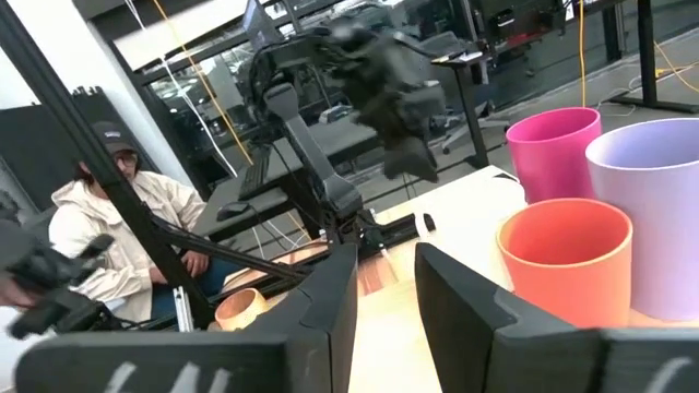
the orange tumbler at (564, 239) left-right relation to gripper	right
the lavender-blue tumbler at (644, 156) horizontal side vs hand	right
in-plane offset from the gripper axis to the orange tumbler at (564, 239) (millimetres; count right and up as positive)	[146, -68]
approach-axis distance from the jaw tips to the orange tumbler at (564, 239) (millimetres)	143
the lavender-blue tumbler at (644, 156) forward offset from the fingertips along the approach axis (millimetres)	165
